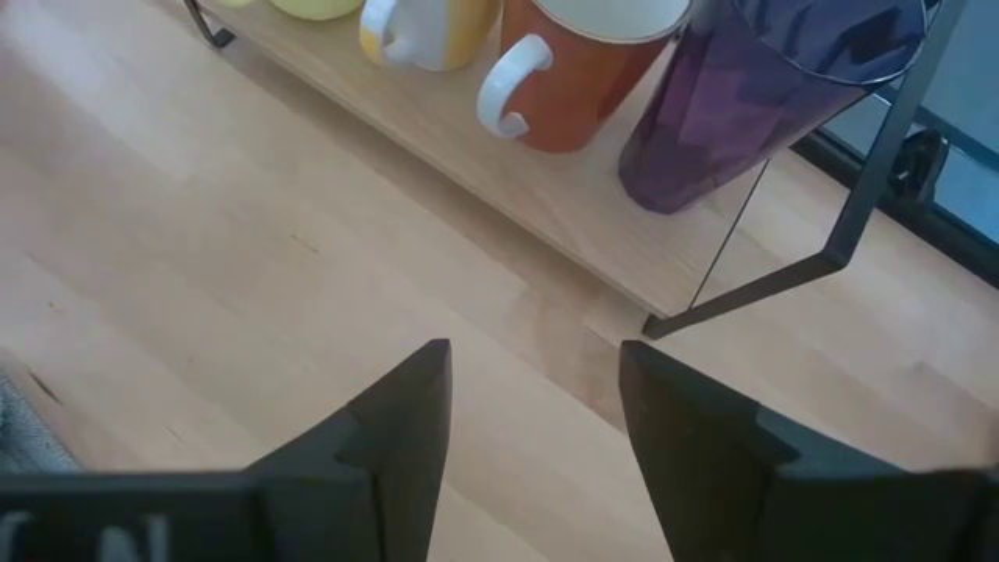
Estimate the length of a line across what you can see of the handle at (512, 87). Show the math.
Physical size ≈ 5.2 cm
Edges: (496, 133), (531, 35)
Size in pixels = sqrt((531 - 496)^2 + (133 - 35)^2) = 104 px
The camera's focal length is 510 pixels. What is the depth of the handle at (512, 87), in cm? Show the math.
Depth = focal length * physical size / size in pixels = 510 * 5.2 / 104 = 25.5 cm
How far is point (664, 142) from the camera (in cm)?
29.3
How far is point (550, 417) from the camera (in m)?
0.34
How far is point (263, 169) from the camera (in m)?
0.36
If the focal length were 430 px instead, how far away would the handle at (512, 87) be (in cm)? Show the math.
Depth = focal length * physical size / size in pixels = 430 * 5.2 / 104 = 21.5 cm
